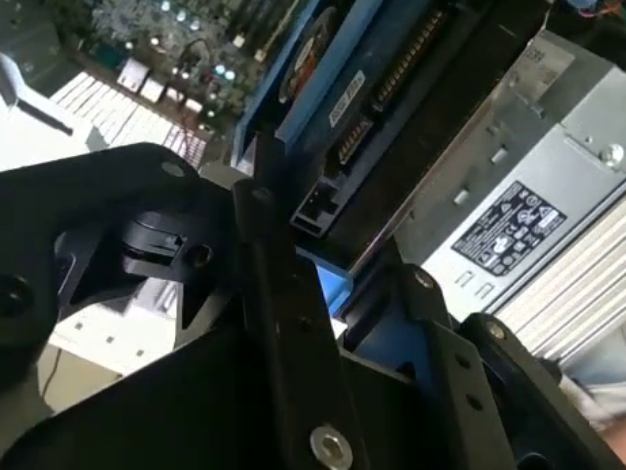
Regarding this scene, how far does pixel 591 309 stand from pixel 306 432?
0.429 meters

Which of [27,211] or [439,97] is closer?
[27,211]

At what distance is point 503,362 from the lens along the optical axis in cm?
10.8

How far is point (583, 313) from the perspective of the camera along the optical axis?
0.434 m

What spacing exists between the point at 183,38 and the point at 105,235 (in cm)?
38.0

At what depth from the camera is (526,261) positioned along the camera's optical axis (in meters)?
0.385

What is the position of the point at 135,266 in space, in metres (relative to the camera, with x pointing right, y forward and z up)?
(-0.033, 0.100, -0.006)

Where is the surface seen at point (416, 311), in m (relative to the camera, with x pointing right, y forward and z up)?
(0.021, 0.111, -0.016)

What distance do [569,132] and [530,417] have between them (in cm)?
27.9

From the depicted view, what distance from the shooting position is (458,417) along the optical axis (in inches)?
3.22

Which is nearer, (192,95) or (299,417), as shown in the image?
(299,417)

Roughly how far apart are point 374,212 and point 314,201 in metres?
0.014

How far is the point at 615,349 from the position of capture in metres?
0.863

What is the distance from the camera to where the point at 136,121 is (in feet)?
1.304

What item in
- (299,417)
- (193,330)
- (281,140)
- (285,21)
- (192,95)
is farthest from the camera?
(192,95)

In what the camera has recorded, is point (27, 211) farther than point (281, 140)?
No

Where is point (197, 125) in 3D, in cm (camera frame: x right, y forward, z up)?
(-9.8, 45.0, 9.3)

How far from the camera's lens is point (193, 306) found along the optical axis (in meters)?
0.107

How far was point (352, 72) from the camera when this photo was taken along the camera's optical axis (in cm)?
13.1

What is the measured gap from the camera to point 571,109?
0.328m

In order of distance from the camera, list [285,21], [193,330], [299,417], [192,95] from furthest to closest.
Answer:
[192,95]
[285,21]
[193,330]
[299,417]

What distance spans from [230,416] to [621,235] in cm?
38.5

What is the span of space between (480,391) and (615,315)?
427 millimetres
